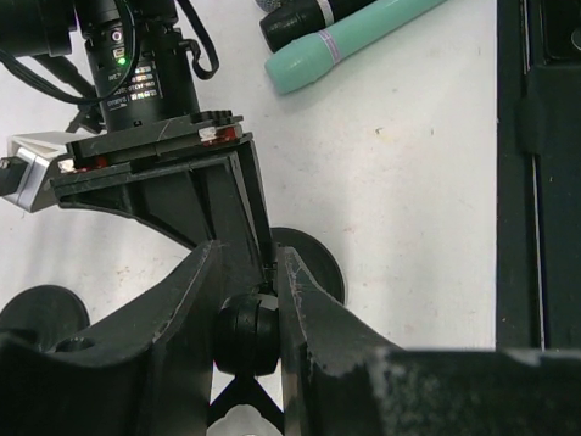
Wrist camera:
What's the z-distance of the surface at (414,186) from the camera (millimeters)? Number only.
446
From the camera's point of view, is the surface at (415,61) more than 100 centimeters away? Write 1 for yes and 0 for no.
0
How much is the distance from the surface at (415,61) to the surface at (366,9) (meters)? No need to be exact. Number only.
0.07
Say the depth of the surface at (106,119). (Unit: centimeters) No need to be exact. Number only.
27
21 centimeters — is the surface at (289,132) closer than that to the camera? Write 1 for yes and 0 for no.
0
